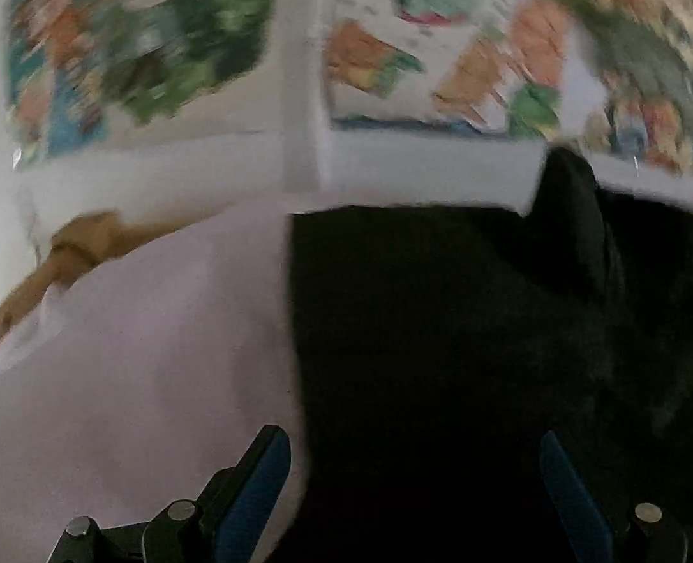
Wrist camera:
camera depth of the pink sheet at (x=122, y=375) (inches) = 8.0
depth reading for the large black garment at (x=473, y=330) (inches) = 8.4
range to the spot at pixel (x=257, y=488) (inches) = 3.5
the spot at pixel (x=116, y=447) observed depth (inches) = 6.6
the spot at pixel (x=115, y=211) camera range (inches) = 19.7
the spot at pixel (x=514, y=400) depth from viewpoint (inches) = 7.3
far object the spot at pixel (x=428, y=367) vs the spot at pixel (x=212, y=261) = spot at pixel (x=212, y=261)
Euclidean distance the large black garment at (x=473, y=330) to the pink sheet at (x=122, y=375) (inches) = 8.3
